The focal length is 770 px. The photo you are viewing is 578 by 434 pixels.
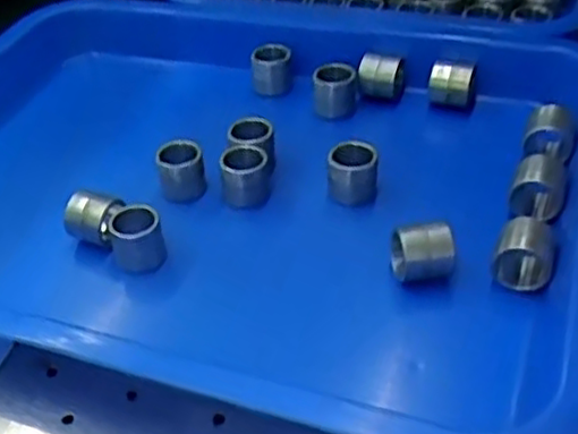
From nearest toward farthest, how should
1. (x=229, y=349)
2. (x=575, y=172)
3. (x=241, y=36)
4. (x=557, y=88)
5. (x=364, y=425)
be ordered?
(x=364, y=425) < (x=229, y=349) < (x=575, y=172) < (x=557, y=88) < (x=241, y=36)

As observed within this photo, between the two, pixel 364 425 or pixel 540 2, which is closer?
pixel 364 425

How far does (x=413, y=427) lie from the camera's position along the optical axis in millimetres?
259

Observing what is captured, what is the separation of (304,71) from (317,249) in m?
0.162

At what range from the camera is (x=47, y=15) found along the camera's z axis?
53.1 cm

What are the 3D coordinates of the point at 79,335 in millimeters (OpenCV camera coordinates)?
(-82, 47, 293)

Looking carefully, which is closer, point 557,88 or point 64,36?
point 557,88

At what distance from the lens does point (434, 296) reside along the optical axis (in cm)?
35.5

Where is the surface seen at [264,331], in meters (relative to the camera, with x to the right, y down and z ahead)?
(-0.011, 0.053, 0.355)

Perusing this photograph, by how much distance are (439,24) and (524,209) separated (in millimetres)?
155

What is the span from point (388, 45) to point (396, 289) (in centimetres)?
19.1

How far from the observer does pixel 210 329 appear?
36.2 centimetres

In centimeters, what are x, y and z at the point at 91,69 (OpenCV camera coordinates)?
(-14.1, -10.5, 54.6)

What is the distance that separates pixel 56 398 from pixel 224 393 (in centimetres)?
9.0

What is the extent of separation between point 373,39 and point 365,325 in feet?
0.694

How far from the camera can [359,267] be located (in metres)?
0.373

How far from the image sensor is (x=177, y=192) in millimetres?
406

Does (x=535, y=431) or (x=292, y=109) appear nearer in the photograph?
(x=535, y=431)

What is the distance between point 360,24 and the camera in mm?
499

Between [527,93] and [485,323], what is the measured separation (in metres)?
0.185

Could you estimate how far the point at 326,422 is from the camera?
0.262 meters

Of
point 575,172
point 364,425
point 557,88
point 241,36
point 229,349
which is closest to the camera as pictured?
point 364,425

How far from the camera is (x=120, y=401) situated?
12.40 inches
